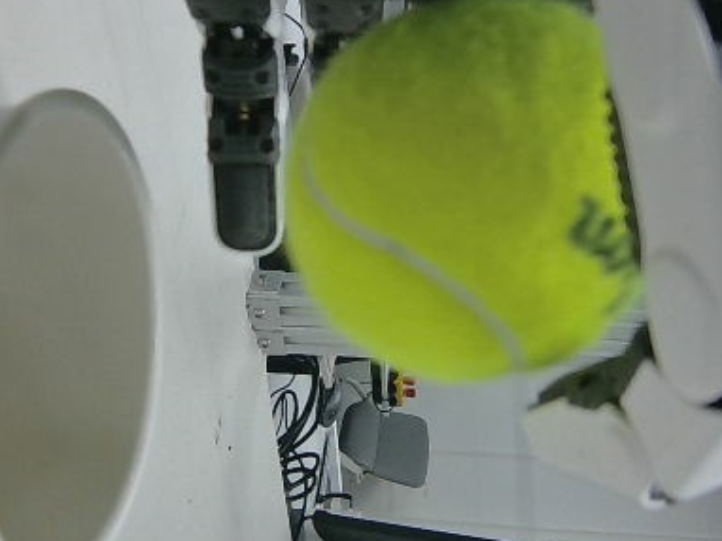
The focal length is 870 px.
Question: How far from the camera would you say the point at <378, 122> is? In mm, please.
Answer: 108

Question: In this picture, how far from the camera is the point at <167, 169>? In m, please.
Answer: 0.481

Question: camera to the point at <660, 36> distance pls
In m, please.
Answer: 0.076

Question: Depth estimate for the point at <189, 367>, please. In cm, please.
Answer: 53.6

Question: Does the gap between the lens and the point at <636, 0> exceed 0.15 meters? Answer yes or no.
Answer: no

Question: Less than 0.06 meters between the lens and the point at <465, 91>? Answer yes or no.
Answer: no

